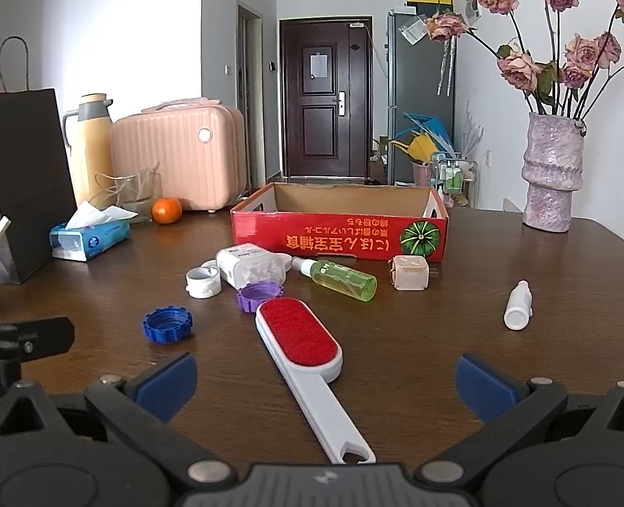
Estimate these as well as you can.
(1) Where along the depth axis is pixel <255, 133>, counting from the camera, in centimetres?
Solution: approx. 430.5 centimetres
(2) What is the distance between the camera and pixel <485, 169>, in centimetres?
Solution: approx. 203.0 centimetres
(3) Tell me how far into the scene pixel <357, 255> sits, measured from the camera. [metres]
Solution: approx. 0.598 metres
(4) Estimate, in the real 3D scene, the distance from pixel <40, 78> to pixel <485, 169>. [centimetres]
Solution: approx. 403.1 centimetres
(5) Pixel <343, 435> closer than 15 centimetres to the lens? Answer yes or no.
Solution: no
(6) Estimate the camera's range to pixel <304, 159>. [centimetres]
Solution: approx. 514.9 centimetres
